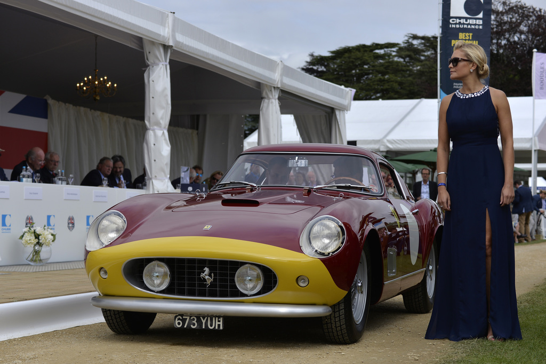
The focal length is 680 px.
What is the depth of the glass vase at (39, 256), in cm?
838.3
